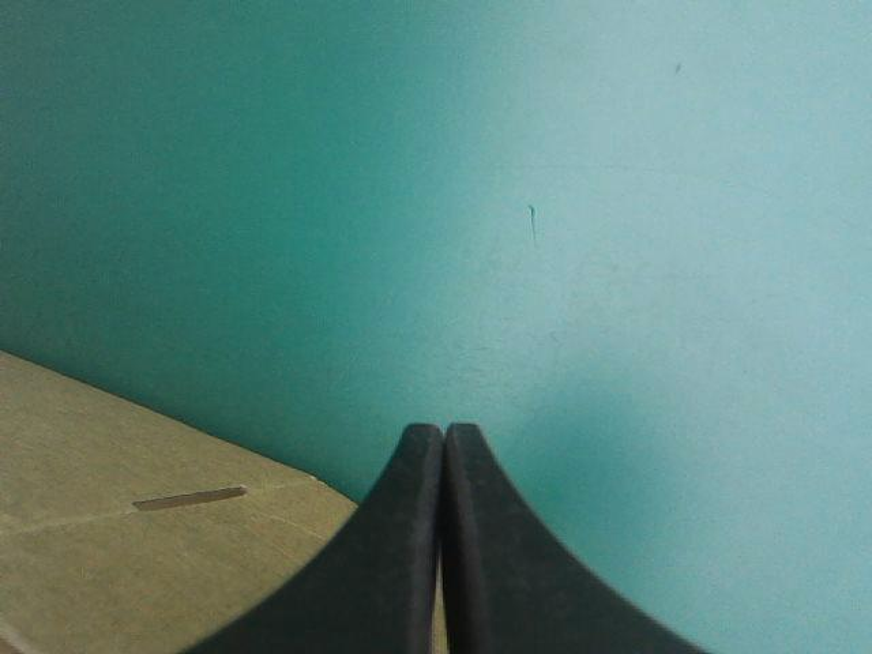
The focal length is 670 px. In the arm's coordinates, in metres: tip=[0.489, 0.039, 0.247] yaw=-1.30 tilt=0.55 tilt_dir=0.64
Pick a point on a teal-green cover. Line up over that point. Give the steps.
Teal-green cover: pixel (309, 228)
Where the gripper would land: (522, 430)
Error right in the image: about -0.101 m
Error up in the image: about 0.092 m
Image right, in the arm's axes = (cos(yaw), sin(yaw)) = (cos(-1.30), sin(-1.30)) = (0.267, -0.964)
Image up, in the arm's axes = (-sin(yaw), cos(yaw)) = (0.964, 0.267)
Move = error right * image right + error up * image up = -0.101 * (0.267, -0.964) + 0.092 * (0.964, 0.267) = (0.062, 0.122) m
New position = tip + move = (0.489, 0.039) + (0.062, 0.122) = (0.551, 0.161) m
Distance to move = sqrt(0.062^2 + 0.122^2) = 0.137 m
Lined up before the move (within 0.02 m)? 0.137 >= 0.02, so no
